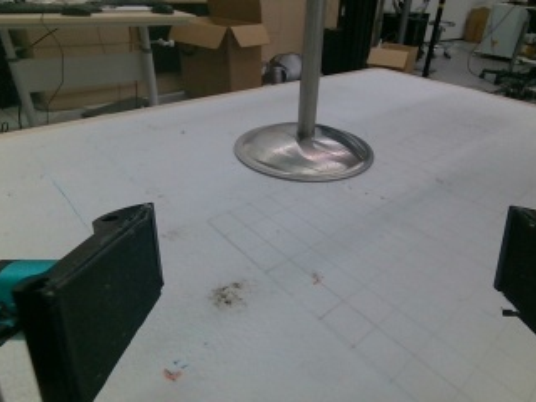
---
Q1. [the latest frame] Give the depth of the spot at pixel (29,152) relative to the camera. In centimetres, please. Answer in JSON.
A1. {"value_cm": 37.4}

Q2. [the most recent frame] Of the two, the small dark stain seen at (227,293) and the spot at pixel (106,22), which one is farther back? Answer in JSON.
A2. {"value": "spot at pixel (106,22)"}

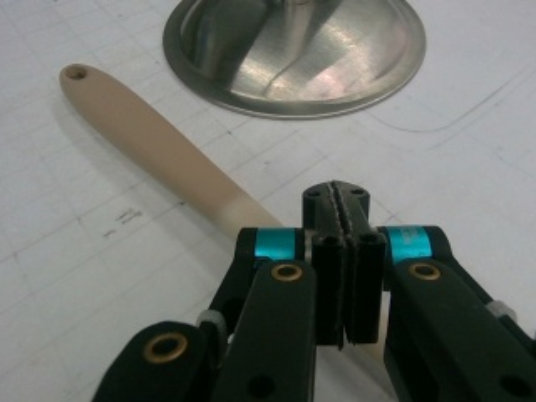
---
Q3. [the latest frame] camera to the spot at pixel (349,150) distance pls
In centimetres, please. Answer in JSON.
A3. {"value_cm": 15.8}

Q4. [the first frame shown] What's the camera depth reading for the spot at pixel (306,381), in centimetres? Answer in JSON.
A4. {"value_cm": 17.2}

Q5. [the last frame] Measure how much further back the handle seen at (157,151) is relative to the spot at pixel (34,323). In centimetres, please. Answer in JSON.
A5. {"value_cm": 2.5}

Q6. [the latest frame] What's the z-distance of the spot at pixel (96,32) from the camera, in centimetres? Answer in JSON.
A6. {"value_cm": 21.6}

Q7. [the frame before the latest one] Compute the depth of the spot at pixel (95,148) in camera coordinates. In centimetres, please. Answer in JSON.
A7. {"value_cm": 38.9}

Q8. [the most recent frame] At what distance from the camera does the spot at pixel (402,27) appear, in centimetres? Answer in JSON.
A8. {"value_cm": 19.7}

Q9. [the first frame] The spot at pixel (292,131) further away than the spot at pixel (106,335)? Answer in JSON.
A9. {"value": true}

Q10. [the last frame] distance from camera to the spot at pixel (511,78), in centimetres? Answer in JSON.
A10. {"value_cm": 18.0}

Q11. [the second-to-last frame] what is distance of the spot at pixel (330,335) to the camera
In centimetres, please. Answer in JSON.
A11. {"value_cm": 19.2}

